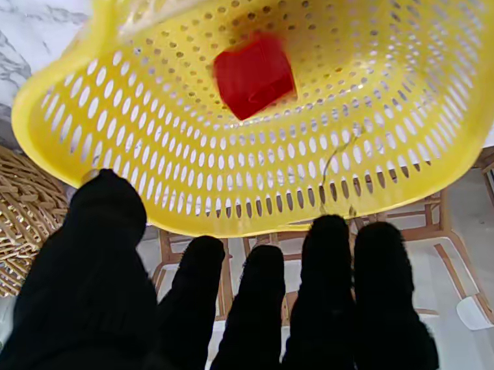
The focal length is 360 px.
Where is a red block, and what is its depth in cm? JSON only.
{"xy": [252, 69], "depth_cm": 16.3}
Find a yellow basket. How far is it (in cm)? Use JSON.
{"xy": [396, 27], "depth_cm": 15.2}
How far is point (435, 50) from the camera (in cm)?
13.8
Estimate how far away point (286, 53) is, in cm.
17.6
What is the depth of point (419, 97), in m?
0.170
